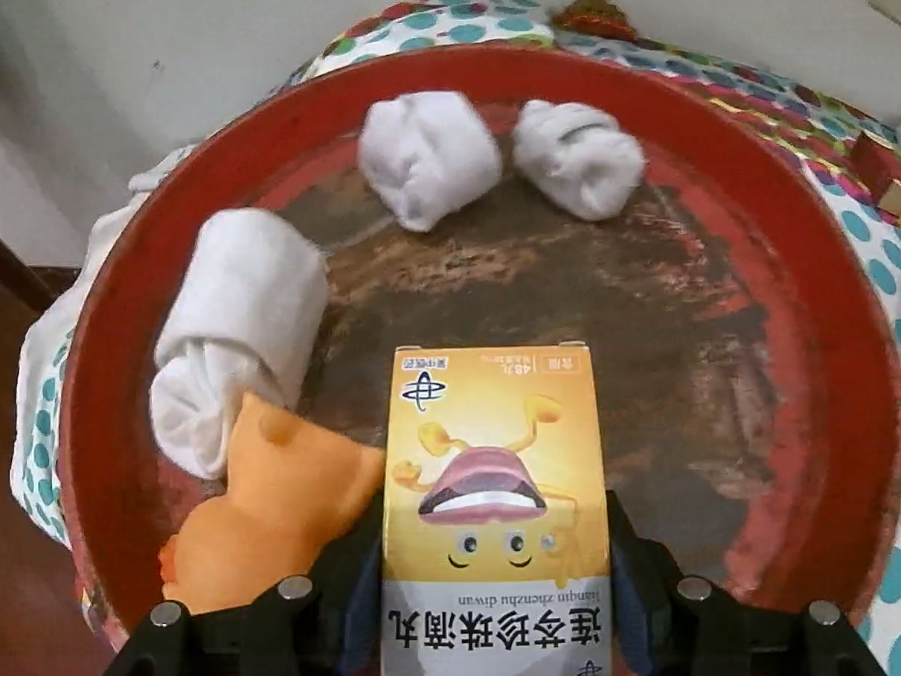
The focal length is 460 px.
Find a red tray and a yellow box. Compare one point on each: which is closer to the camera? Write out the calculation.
Red tray: at (726, 311), depth ≈ 17.1 cm
Yellow box: at (495, 540), depth ≈ 9.3 cm
Compare the depths: 9.3 < 17.1
Closer to the camera: yellow box
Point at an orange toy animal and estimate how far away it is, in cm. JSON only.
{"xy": [300, 482], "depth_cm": 10.2}
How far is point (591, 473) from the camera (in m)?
0.099
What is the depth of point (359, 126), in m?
0.218
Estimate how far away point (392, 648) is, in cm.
8.3
